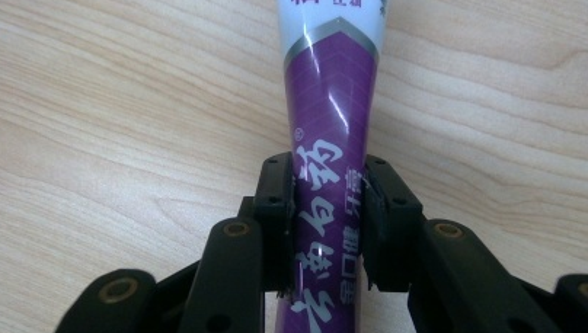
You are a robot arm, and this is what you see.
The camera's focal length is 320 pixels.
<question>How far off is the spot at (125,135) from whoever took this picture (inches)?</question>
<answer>Looks like 5.8 in.</answer>
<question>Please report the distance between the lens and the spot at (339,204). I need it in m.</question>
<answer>Approximately 0.076 m.</answer>
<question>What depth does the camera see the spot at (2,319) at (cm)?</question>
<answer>It's roughly 15.1 cm from the lens.</answer>
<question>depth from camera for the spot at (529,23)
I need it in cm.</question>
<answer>Estimated at 13.9 cm.</answer>
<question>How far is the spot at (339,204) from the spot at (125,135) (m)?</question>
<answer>Best guess: 0.118 m.</answer>
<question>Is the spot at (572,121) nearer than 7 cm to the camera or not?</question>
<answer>no</answer>
